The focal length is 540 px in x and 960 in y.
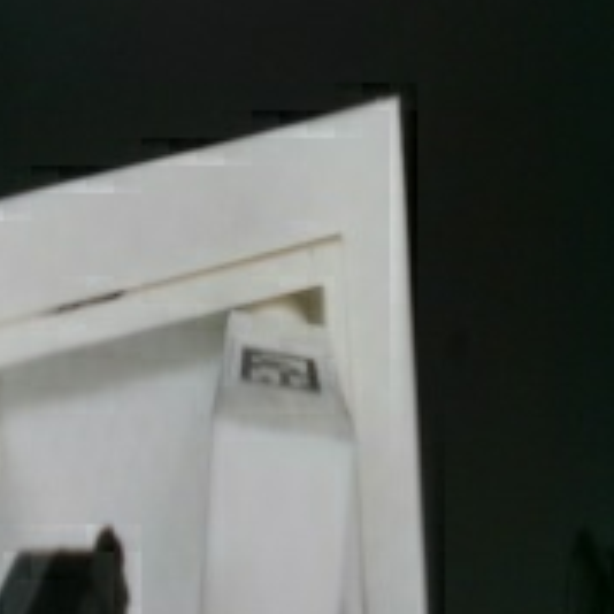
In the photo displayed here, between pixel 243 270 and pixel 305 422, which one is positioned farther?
pixel 243 270

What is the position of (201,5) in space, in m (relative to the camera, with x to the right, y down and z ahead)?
(-0.036, -0.058, 0.187)

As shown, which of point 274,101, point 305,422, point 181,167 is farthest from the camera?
point 274,101

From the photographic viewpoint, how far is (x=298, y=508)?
0.386 ft

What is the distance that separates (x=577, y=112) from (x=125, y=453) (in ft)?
0.60

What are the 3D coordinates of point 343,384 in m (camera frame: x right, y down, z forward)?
(0.012, 0.014, 0.177)

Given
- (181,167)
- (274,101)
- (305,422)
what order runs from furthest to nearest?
(274,101) → (181,167) → (305,422)

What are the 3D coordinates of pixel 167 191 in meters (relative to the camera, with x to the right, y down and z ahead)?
(-0.043, -0.020, 0.167)

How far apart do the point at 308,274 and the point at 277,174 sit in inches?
0.80

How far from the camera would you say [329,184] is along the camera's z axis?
169mm

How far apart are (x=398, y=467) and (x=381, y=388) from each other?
1.6 centimetres

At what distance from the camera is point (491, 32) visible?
0.19 metres

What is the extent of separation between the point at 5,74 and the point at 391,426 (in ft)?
0.48

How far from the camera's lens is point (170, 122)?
0.627ft

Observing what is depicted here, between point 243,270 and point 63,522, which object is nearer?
point 243,270

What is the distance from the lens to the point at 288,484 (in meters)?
0.12

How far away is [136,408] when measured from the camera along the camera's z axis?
0.20 metres

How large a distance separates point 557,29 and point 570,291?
0.183ft

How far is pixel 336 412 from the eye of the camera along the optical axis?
12.9 cm

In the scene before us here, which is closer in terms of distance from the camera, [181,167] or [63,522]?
[181,167]

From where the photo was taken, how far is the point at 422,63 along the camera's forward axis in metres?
0.19

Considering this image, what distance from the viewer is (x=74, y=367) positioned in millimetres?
199

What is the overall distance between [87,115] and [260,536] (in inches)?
4.60
